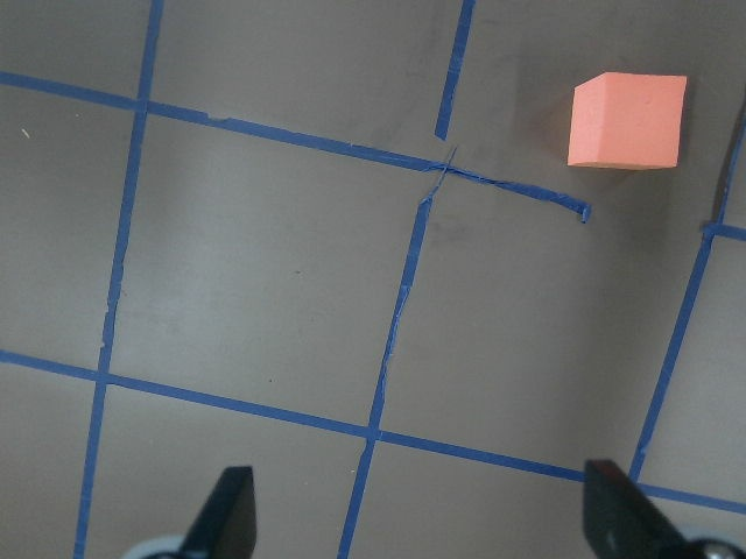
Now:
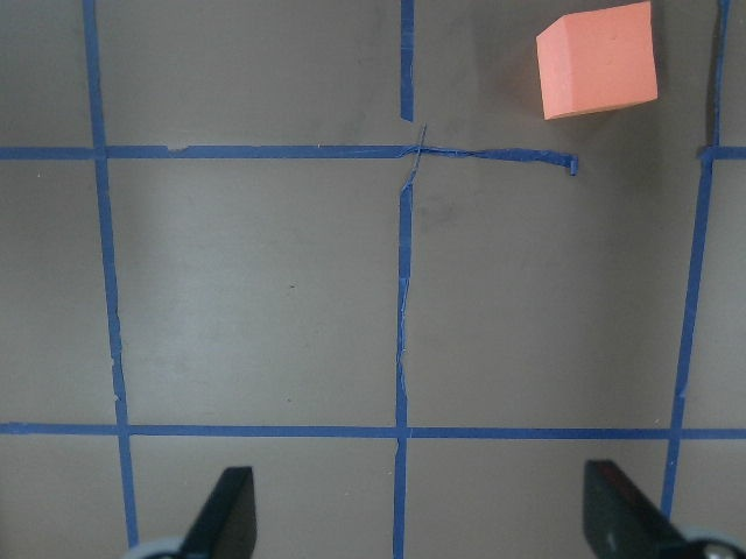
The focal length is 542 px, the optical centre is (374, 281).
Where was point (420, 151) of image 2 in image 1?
[445, 170]
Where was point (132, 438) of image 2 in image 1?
[109, 387]
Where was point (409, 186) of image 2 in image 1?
[429, 200]
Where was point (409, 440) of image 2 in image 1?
[378, 443]
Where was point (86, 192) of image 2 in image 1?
[120, 141]
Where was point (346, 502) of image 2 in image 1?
[304, 491]
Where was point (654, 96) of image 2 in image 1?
[673, 164]
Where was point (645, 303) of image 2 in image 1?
[626, 356]
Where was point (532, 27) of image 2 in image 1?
[573, 77]
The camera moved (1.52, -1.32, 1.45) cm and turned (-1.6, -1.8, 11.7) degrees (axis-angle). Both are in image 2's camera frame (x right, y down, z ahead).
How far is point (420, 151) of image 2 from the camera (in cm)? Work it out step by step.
In image 1: (445, 170)
Lens distortion: small
Without the rotation = (445, 170) rotated by (1.6, 1.8, -11.7) degrees = (437, 140)
Parallax in x = 437 − 420 = 17 px
Pixels from centre = 437 − 374 = 63 px
Depth = (focal length × move right − pixels from centre × move ahead) / parallax = (542 × 1.52 − 63 × 1.45) / 17 = (823.84 − 91.35) / 17 = 732.49 / 17 = 43.1 cm
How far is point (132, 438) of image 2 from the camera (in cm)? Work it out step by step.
In image 1: (109, 387)
Lens distortion: small
Without the rotation = (109, 387) rotated by (1.6, 1.8, -11.7) degrees = (156, 419)
Parallax in x = 156 − 132 = 24 px
Pixels from centre = 156 − 374 = -218 px
Depth = (focal length × move right − pixels from centre × move ahead) / parallax = (542 × 1.52 − (-218) × 1.45) / 24 = (823.84 − (-316.1)) / 24 = 1139.94 / 24 = 47.5 cm
